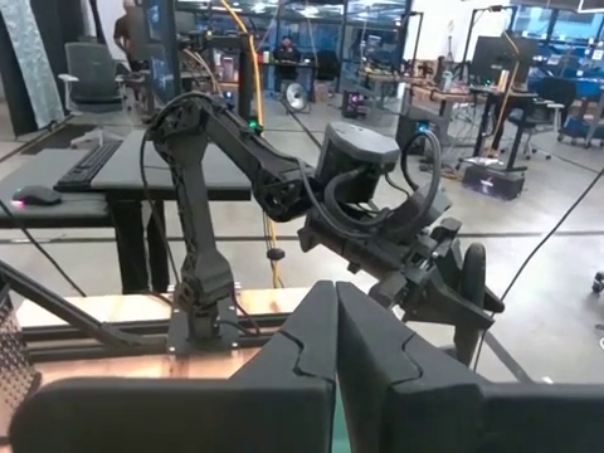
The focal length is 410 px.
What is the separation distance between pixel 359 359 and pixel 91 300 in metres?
0.867

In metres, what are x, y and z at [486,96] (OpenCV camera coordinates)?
(1.996, -1.411, 4.400)

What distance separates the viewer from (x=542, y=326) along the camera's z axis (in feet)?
7.384

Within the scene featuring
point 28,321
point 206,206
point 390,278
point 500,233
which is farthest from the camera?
point 500,233

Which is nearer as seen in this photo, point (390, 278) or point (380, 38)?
point (390, 278)

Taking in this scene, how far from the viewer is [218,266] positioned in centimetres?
68.8

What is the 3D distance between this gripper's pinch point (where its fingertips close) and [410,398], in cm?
5.4

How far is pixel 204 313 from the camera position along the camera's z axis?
708mm

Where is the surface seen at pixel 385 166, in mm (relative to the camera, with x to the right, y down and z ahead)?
(81, -58, 394)

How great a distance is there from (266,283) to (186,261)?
5.883ft

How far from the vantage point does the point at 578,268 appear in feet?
9.440

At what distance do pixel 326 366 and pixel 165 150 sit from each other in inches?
23.64

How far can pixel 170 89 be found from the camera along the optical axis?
1063 mm

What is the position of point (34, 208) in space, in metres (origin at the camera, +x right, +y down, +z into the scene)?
(-0.696, -0.048, 1.048)

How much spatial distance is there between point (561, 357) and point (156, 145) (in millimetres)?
2223

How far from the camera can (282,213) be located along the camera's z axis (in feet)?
1.521

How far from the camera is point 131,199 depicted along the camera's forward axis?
106.7cm

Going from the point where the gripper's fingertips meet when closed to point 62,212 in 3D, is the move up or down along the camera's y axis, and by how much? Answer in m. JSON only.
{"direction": "up", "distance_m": 0.057}

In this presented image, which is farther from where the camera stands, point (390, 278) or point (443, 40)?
point (443, 40)

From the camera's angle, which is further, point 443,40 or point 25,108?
point 443,40

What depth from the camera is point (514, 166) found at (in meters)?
4.740

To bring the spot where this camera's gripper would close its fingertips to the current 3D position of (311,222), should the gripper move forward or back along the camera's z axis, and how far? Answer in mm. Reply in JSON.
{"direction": "forward", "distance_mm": 332}

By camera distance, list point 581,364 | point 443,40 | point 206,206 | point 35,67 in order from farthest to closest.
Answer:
1. point 443,40
2. point 35,67
3. point 581,364
4. point 206,206

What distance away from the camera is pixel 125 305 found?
0.814 meters

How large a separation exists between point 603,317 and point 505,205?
68.76 inches

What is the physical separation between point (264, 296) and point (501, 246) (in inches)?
109.83

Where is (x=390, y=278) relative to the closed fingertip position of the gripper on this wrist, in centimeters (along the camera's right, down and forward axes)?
(6.6, 2.6, 24.0)
